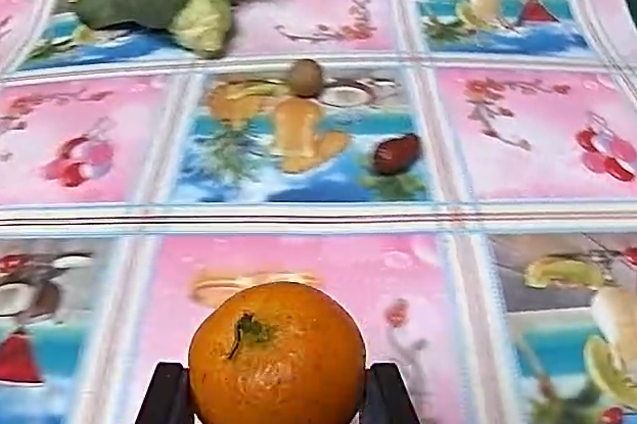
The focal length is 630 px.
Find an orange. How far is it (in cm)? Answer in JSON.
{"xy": [277, 371], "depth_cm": 10.8}
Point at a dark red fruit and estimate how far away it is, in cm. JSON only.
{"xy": [396, 153], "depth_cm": 30.3}
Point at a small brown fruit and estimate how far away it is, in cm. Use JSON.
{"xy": [307, 75], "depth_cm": 35.6}
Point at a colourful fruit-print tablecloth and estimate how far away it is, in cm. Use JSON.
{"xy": [564, 149], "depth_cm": 31.6}
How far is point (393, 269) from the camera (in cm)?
26.2
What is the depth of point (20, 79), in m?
0.41
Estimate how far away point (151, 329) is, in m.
0.25
